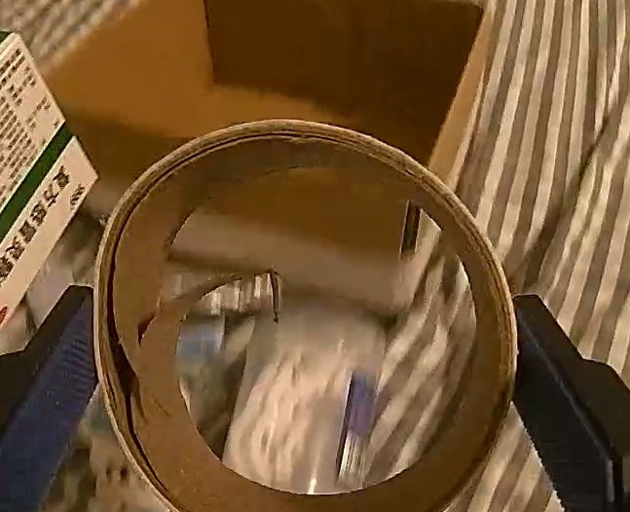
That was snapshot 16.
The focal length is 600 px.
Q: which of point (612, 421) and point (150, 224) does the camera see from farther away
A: point (150, 224)
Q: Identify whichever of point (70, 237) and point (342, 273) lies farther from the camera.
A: point (70, 237)
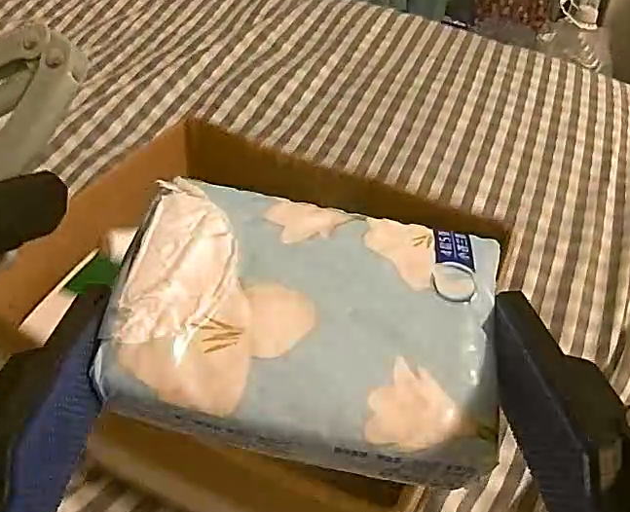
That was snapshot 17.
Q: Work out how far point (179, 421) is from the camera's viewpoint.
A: 99 mm
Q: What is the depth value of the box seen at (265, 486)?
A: 216 mm
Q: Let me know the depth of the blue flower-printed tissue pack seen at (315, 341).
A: 104 mm
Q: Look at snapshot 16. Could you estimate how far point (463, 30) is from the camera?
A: 363 mm
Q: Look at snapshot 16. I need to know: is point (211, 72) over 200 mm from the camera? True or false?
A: true
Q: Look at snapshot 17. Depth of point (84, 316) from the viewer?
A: 99 mm
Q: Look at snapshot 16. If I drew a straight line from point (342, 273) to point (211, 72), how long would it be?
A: 248 mm
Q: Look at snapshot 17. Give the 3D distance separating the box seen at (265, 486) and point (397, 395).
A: 137 mm
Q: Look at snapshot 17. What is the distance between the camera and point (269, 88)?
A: 556 mm
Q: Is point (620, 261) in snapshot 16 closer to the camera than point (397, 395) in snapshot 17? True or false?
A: false
